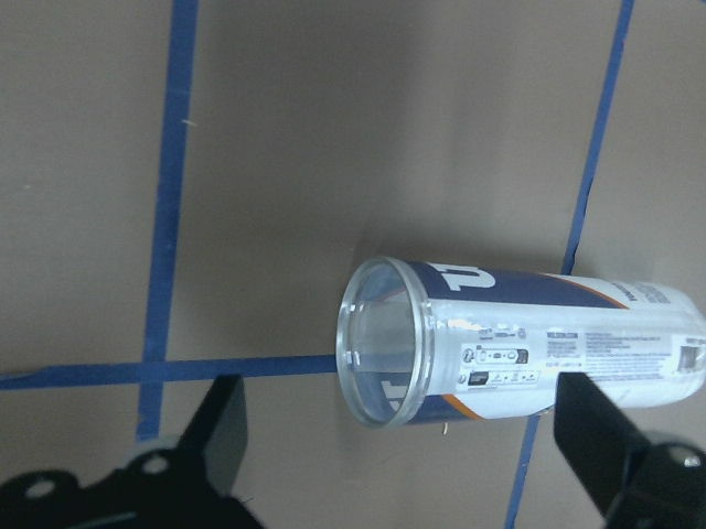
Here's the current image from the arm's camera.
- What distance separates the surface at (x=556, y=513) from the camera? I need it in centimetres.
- ~37.8 centimetres
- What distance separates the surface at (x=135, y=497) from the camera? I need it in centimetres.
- ~9.1 centimetres
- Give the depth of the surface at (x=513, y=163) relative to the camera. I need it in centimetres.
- ~31.0 centimetres
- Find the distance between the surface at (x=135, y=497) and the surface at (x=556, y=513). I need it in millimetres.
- ~371 millimetres
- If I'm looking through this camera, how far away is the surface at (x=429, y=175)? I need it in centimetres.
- ~28.6 centimetres
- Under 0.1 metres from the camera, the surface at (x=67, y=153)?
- nope
